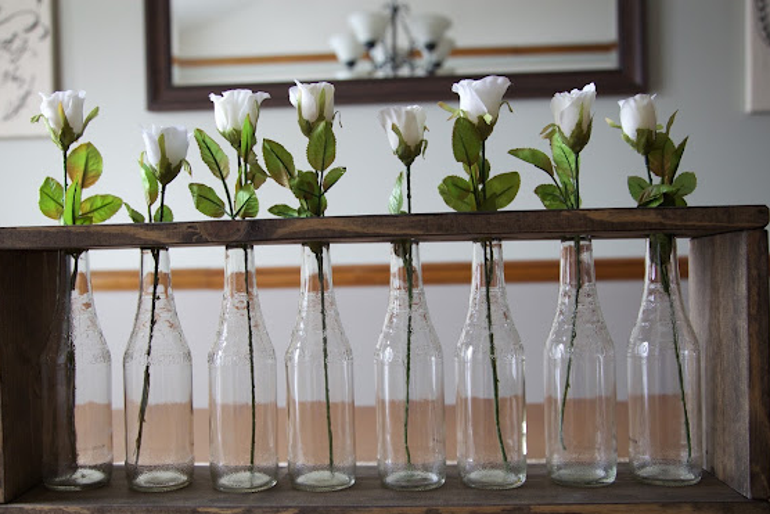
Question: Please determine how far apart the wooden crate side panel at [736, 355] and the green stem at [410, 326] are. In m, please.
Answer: 0.288 meters

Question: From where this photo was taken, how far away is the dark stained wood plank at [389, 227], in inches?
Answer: 46.3 inches

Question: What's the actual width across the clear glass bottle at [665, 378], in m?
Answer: 0.061 meters

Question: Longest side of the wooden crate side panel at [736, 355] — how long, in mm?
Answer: 230 millimeters

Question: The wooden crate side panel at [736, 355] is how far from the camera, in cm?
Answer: 120.4 centimeters

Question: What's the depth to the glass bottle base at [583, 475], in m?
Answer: 1.215 meters

